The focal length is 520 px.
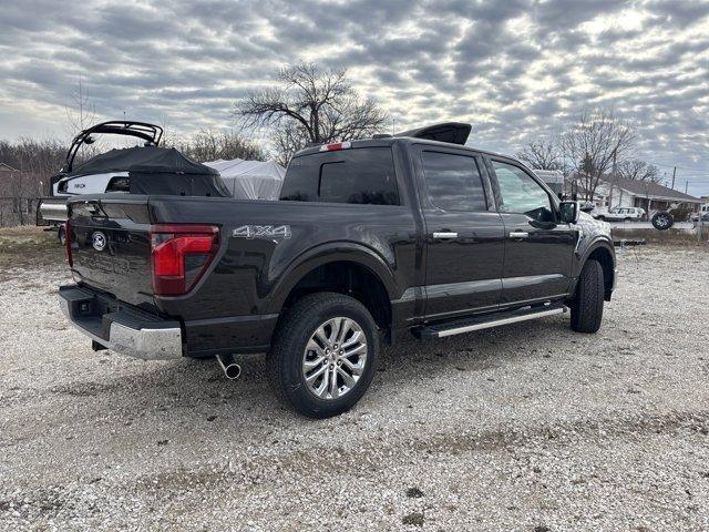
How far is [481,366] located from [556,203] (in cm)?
189

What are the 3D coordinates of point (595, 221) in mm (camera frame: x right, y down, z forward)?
(2697, -502, 5812)

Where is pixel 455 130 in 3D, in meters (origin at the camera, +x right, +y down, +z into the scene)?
(1.02, -1.36, 5.22)

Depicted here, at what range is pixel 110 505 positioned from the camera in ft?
8.25

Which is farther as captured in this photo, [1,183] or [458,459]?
[1,183]

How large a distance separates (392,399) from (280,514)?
1492mm

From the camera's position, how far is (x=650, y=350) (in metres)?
5.12

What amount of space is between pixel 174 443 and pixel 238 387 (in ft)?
3.01

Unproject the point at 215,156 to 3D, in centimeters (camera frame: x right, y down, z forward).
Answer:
(-982, -771, 3669)

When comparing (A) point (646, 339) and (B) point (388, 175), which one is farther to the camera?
(A) point (646, 339)

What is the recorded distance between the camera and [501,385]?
4105 mm

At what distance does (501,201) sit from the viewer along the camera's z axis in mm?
4645

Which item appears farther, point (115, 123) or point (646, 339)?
point (115, 123)

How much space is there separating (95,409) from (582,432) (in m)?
3.26

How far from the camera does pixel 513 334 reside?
570 centimetres

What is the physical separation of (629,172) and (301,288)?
66073 millimetres

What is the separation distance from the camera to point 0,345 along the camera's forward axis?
5.08 meters

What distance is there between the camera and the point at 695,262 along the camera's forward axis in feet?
42.4

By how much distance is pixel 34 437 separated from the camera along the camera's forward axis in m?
3.19

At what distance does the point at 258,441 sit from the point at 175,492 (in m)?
0.63

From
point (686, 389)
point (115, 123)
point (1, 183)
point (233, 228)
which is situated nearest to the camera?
point (233, 228)

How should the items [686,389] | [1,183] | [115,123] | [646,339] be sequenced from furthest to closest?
[1,183] → [115,123] → [646,339] → [686,389]

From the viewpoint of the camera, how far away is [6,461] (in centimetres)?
290
